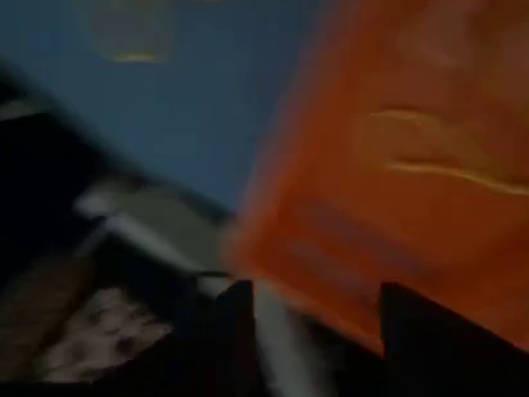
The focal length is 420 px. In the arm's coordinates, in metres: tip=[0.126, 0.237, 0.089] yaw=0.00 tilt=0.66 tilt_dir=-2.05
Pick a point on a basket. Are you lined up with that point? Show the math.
Basket: at (483, 158)
Spot straight below the gripper: (387, 96)
Offset right in the picture ≈ 0.041 m
Offset up in the picture ≈ -0.017 m
Picture right, in the arm's axes = (cos(yaw), sin(yaw)) = (cos(0.00), sin(0.00)) = (1.000, 0.000)
Picture up, in the arm's axes = (-sin(yaw), cos(yaw)) = (0.000, 1.000)
Move = offset right · picture right + offset up · picture up = 0.041 · (1.000, 0.000) + (-0.017) · (0.000, 1.000) = (0.041, -0.017) m
New position = tip + move = (0.126, 0.237) + (0.041, -0.017) = (0.167, 0.220) m
Length of the move = √(0.041² + (-0.017)²) = 0.044 m
Lined up (within 0.02 m)? 0.044 ≥ 0.02, so no
